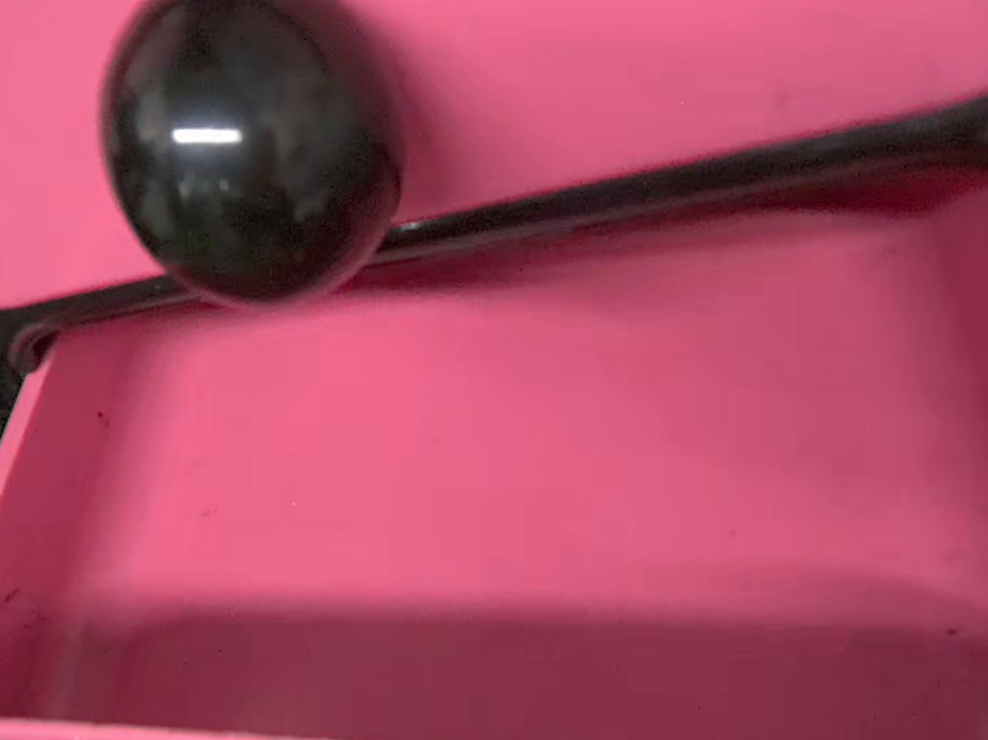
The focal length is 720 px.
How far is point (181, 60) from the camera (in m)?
0.068
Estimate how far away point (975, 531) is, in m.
0.102
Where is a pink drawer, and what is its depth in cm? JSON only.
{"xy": [702, 531], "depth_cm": 11.4}
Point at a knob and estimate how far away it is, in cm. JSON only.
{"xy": [247, 105], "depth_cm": 6.8}
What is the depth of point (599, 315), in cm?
12.9
